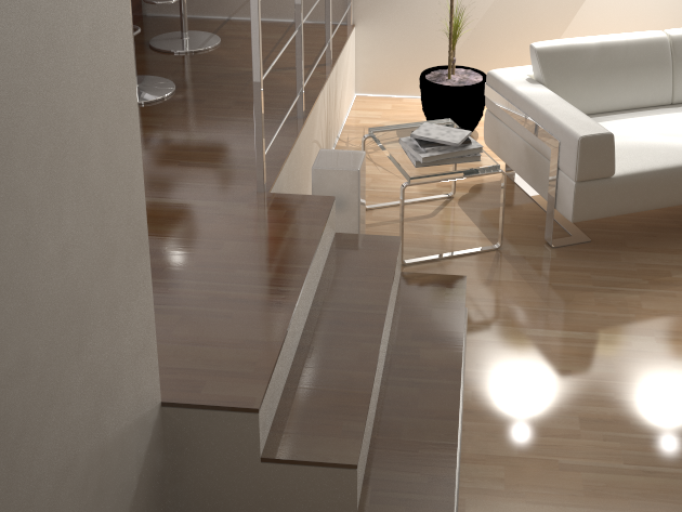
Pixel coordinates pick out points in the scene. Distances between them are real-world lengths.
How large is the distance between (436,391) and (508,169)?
1984mm

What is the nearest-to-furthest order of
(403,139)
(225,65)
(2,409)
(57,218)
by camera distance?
(2,409) < (57,218) < (403,139) < (225,65)

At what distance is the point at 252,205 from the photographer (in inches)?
138

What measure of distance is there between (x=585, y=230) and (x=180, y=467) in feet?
7.49

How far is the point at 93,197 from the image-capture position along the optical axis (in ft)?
6.45

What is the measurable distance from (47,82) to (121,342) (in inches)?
28.3

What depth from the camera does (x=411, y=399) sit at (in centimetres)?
301

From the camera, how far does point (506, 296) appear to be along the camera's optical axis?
3.79m

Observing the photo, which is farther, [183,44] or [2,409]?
[183,44]

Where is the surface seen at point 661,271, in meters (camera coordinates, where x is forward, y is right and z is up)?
(3.93, 1.33, -0.07)

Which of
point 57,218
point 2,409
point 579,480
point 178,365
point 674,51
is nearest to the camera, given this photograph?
point 2,409

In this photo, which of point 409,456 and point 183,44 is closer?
point 409,456

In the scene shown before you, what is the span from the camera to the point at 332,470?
258cm

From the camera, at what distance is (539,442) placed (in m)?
3.06

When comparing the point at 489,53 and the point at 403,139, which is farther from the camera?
the point at 489,53

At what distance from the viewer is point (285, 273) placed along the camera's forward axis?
308 centimetres

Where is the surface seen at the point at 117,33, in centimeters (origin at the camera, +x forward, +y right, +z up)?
(199, -47, 47)

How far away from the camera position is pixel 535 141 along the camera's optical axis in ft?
13.4

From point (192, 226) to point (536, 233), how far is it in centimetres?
163

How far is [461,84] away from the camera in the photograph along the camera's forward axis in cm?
498

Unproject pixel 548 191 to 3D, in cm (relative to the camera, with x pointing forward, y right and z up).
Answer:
(403, 89, 27)

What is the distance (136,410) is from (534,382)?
58.1 inches

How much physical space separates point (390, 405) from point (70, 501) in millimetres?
1172
